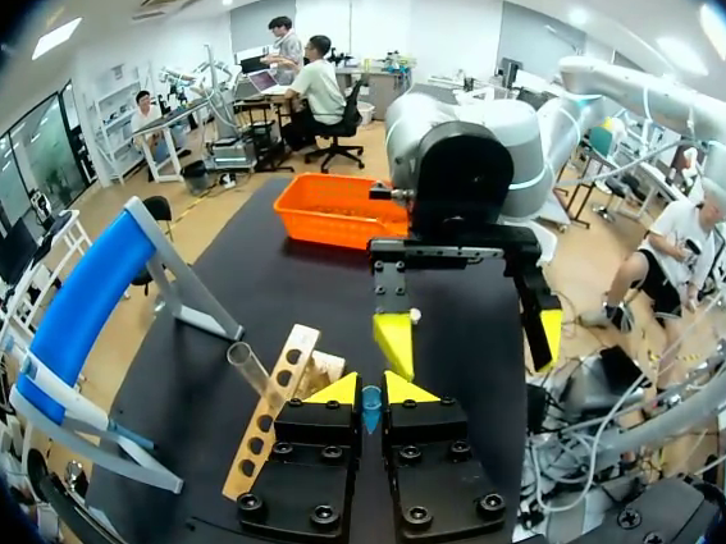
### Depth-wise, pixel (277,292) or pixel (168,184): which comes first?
pixel (277,292)

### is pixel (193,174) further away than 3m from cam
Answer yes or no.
no

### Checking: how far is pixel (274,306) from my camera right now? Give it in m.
0.465m

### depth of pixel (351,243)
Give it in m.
0.555m

